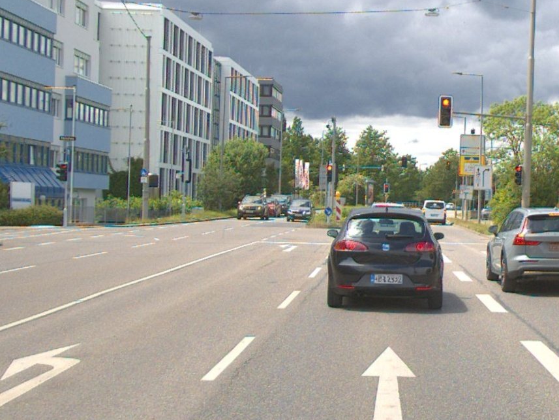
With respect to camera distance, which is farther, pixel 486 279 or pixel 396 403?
pixel 486 279

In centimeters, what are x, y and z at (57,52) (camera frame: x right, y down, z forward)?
(-1626, -1111, 8096)

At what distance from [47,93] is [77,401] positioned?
230 ft

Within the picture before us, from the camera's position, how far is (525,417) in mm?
7540

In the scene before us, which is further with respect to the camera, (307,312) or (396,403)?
(307,312)

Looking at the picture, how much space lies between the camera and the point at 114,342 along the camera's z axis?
11849mm

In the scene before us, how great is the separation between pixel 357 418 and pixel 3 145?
64044 mm

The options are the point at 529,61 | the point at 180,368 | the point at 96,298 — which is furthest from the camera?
the point at 529,61

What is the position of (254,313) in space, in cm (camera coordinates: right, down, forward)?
(-34, 136, 1487)

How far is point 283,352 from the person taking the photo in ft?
35.7

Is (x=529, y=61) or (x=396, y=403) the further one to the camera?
(x=529, y=61)

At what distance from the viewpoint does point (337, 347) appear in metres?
11.3

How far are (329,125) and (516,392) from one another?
56512mm

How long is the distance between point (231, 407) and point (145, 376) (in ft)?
5.88

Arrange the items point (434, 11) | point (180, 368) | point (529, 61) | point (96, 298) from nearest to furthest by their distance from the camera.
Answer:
point (180, 368), point (96, 298), point (434, 11), point (529, 61)

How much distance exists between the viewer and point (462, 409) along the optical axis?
787 centimetres

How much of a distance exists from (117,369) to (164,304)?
606 cm

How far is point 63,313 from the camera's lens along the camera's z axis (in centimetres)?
1478

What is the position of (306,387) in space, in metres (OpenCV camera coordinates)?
(0.23, 1.40, 8.83)

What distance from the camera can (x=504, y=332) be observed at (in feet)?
41.5

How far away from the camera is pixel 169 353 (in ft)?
36.2

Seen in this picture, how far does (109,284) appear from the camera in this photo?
19577mm

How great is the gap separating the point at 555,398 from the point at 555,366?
5.58ft
